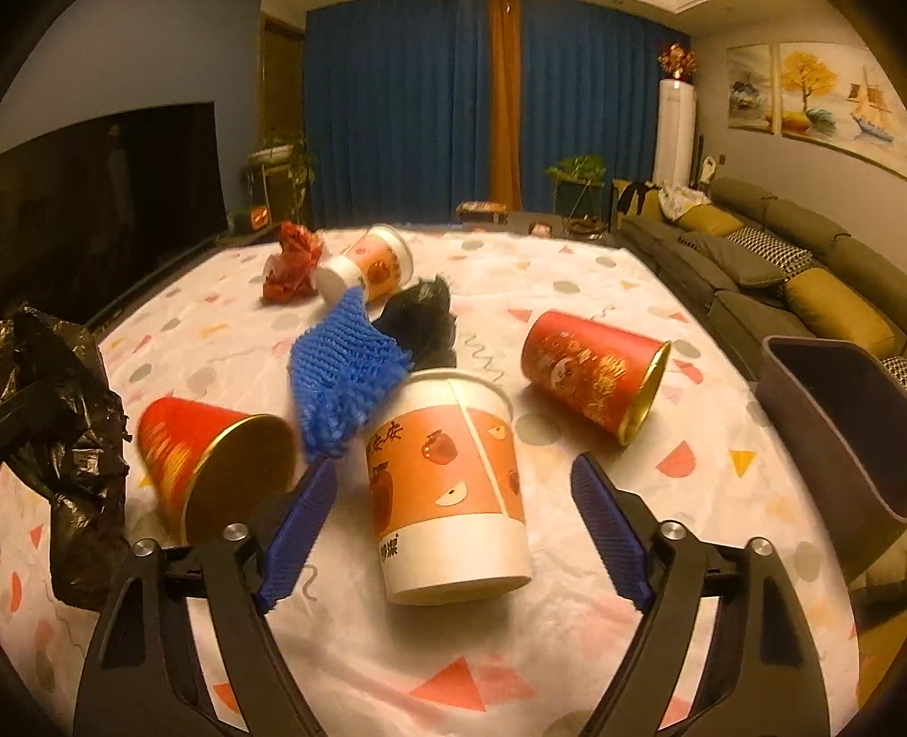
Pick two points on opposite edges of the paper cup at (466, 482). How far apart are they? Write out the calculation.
Real size: about 5.5 cm
Edge pixels: (371, 494), (519, 476)
Size in pixels = sqrt((519 - 371)^2 + (494 - 476)^2) = 149 px
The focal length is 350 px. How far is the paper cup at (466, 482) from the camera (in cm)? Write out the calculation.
Depth = focal length * real size / size in pixels = 350 * 5.5 / 149 = 12.9 cm
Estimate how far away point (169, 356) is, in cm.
27.4
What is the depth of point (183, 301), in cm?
38.4
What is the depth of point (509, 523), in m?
0.107
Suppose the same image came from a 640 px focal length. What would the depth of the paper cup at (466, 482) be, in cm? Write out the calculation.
Depth = focal length * real size / size in pixels = 640 * 5.5 / 149 = 23.6 cm
